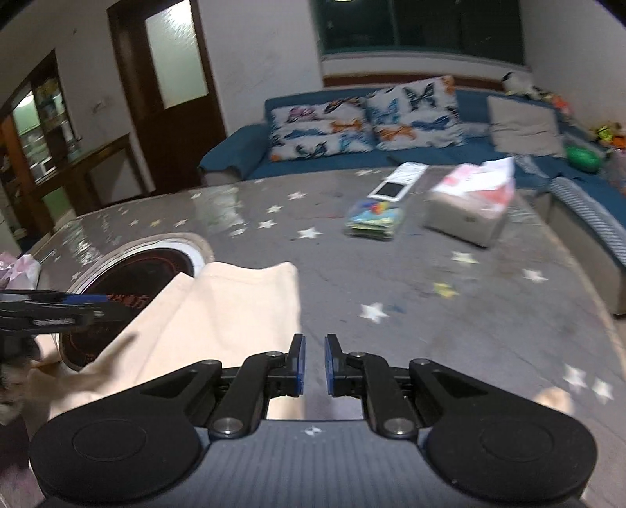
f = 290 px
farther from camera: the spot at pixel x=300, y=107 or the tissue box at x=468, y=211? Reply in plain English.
The spot at pixel x=300, y=107 is further.
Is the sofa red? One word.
Blue
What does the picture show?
A robot gripper faces a grey table with a pale cloth, a tissue box and a few small items on it, with a blue sofa behind.
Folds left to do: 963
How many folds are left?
963 folds
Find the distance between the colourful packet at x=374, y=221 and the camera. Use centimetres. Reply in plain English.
34.4cm or so.
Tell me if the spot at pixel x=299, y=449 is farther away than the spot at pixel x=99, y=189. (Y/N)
N
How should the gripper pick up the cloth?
Pinch a fold or edge of the fabric gently and lift slowly so it doesn't drag other things along.
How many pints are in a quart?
There are 2 pints in a quart.
